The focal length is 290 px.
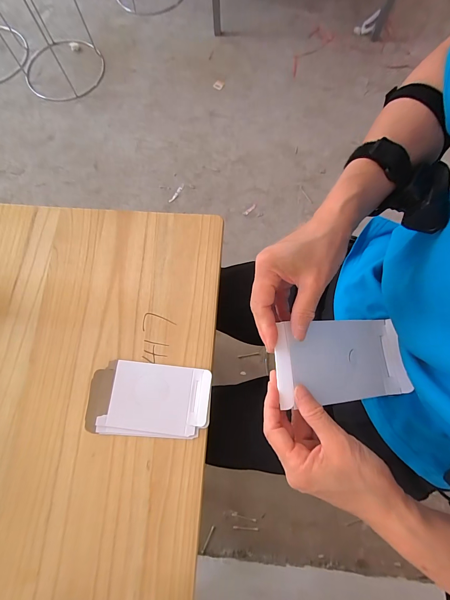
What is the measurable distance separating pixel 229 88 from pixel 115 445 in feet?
4.257

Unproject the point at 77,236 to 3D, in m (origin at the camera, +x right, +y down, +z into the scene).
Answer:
(-0.267, -0.115, 0.532)

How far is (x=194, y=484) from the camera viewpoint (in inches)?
16.85

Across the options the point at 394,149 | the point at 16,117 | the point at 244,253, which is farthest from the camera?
the point at 16,117

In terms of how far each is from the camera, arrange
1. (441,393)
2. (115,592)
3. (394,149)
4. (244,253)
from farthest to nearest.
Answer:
(244,253) → (115,592) → (394,149) → (441,393)

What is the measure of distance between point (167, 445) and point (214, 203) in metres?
0.847

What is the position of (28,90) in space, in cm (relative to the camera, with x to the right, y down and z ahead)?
(-78.8, -84.0, 117.6)

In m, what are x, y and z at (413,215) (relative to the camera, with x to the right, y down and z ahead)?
(0.177, -0.079, 0.275)

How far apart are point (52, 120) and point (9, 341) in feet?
3.551

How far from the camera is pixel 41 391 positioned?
0.455 meters

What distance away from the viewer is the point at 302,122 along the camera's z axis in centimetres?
112.1

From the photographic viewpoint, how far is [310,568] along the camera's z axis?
0.745 metres

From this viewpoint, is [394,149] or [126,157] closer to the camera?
[394,149]

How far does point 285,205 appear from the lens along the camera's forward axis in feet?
3.559

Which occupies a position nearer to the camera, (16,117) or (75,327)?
(75,327)

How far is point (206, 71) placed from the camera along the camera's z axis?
1182 millimetres

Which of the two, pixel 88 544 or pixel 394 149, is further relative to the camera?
pixel 88 544

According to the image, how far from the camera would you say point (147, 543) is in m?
0.409

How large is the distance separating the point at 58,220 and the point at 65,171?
72.7 centimetres

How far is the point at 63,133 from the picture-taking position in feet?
3.800

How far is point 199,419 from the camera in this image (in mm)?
440

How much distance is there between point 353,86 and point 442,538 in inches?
55.92

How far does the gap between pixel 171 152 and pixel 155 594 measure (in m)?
1.215
